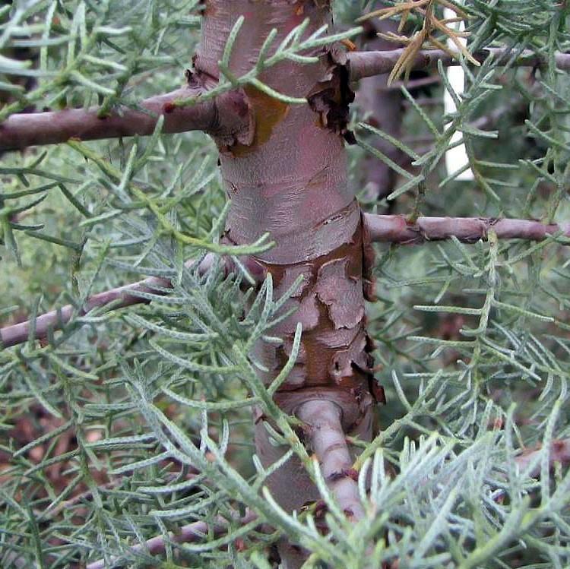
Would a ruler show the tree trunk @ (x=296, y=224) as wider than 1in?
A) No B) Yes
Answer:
B) Yes
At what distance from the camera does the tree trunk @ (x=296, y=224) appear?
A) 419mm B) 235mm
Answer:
A) 419mm
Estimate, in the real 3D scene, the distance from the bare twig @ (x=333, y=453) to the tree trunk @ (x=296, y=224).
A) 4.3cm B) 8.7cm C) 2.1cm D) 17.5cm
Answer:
B) 8.7cm
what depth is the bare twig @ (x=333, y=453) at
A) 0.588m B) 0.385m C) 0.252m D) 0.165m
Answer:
B) 0.385m
